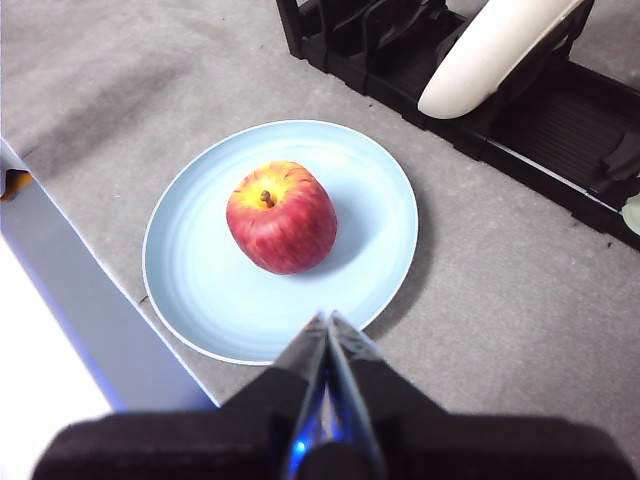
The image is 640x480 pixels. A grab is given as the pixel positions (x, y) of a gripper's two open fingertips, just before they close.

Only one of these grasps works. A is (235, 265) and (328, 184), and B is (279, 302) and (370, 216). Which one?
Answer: A

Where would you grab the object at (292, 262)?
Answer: [[223, 250], [344, 197]]

